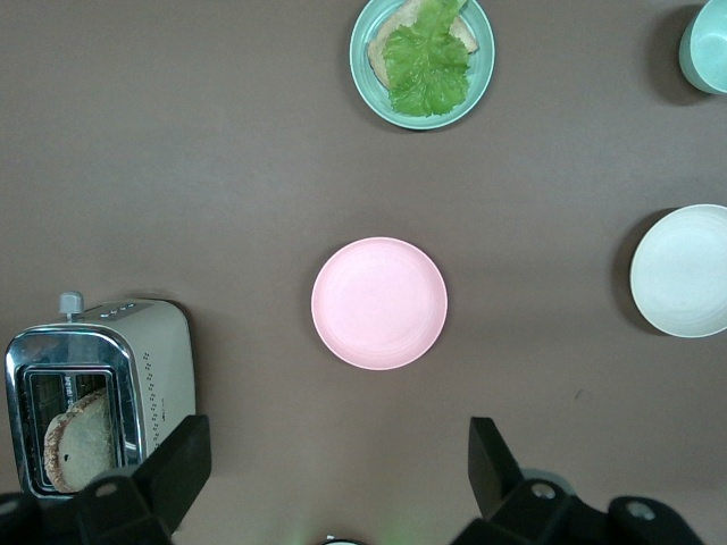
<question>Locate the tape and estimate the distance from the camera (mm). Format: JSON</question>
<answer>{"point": null, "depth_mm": null}</answer>
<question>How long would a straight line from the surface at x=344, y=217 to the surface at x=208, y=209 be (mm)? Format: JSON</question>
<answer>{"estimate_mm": 202}</answer>
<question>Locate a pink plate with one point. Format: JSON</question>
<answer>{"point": [378, 303]}</answer>
